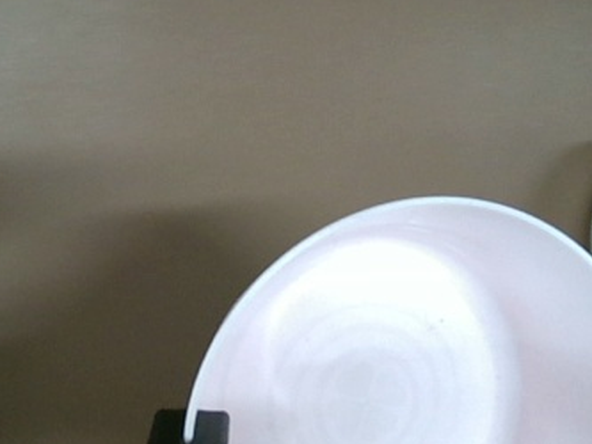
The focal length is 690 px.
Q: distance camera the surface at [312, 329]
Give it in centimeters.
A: 19.2 cm
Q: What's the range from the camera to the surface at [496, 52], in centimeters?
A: 36.1 cm
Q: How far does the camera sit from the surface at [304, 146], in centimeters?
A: 31.2 cm
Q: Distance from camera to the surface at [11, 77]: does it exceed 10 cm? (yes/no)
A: yes
